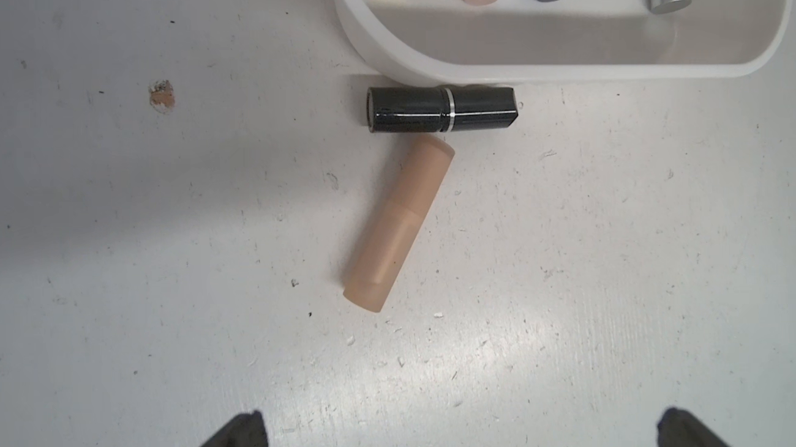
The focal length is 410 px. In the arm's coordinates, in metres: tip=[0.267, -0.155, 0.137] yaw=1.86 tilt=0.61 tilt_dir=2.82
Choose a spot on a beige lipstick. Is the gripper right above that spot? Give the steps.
Beige lipstick: at (398, 221)
Going straight down, the gripper lands at: (355, 304)
Offset right in the picture ~ 0.022 m
Offset up in the picture ~ 0.036 m
Picture right, in the arm's axes = (cos(yaw), sin(yaw)) = (cos(1.86), sin(1.86)) = (-0.285, 0.958)
Picture up, in the arm's axes = (-sin(yaw), cos(yaw)) = (-0.958, -0.285)
Move = offset right * picture right + offset up * picture up = 0.022 * (-0.285, 0.958) + 0.036 * (-0.958, -0.285) = (-0.041, 0.011) m
Target = tip + move = (0.267, -0.155) + (-0.041, 0.011) = (0.226, -0.144) m
Distance to move = sqrt((-0.041)**2 + 0.011**2) = 0.042 m
Lined up (within 0.02 m)? 0.042 >= 0.02, so no
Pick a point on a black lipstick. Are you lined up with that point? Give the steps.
Black lipstick: at (441, 108)
Going straight down, the gripper lands at: (355, 304)
Offset right in the picture ~ 0.040 m
Offset up in the picture ~ 0.089 m
Picture right, in the arm's axes = (cos(yaw), sin(yaw)) = (cos(1.86), sin(1.86)) = (-0.285, 0.958)
Picture up, in the arm's axes = (-sin(yaw), cos(yaw)) = (-0.958, -0.285)
Move = offset right * picture right + offset up * picture up = 0.040 * (-0.285, 0.958) + 0.089 * (-0.958, -0.285) = (-0.097, 0.013) m
Target = tip + move = (0.267, -0.155) + (-0.097, 0.013) = (0.170, -0.142) m
Distance to move = sqrt((-0.097)**2 + 0.013**2) = 0.098 m
Lined up (within 0.02 m)? 0.098 >= 0.02, so no
